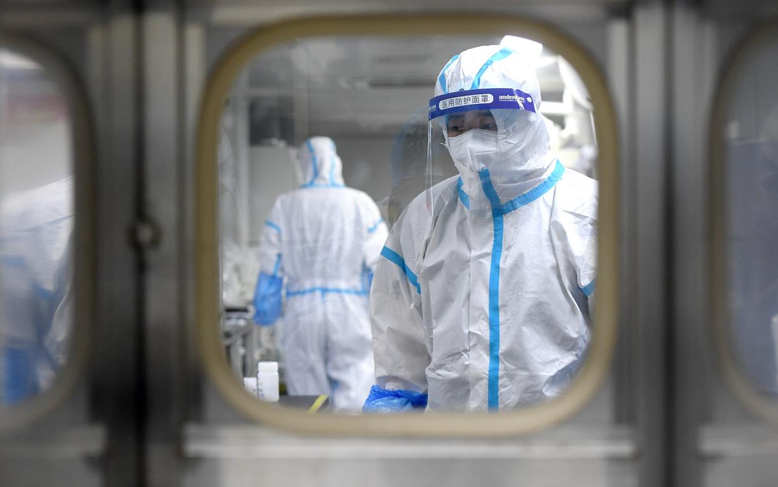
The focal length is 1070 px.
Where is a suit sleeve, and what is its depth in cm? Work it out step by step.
Pixel: (398, 321)
Edges: (397, 409), (409, 208)
Size in pixels = √((409 − 397)² + (409 − 208)²) = 201 px
True size ≈ 45.6 cm
Depth = focal length × true size ÷ size in pixels = 1070 × 45.6 ÷ 201 = 242.7 cm
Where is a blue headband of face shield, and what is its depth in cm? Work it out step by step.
Pixel: (480, 101)
Edges: (430, 104), (531, 97)
Size in pixels = √((531 − 430)² + (104 − 97)²) = 101 px
True size ≈ 22.2 cm
Depth = focal length × true size ÷ size in pixels = 1070 × 22.2 ÷ 101 = 235.2 cm
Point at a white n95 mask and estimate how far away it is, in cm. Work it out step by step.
Pixel: (473, 151)
Edges: (453, 160), (497, 139)
Size in pixels = √((497 − 453)² + (160 − 139)²) = 49 px
True size ≈ 10.4 cm
Depth = focal length × true size ÷ size in pixels = 1070 × 10.4 ÷ 49 = 227.1 cm
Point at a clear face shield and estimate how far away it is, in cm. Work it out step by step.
Pixel: (476, 141)
Edges: (433, 212), (505, 88)
Size in pixels = √((505 − 433)² + (212 − 88)²) = 143 px
True size ≈ 31.7 cm
Depth = focal length × true size ÷ size in pixels = 1070 × 31.7 ÷ 143 = 237.2 cm
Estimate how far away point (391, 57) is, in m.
2.903
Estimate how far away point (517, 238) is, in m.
2.378
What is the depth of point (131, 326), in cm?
180.6
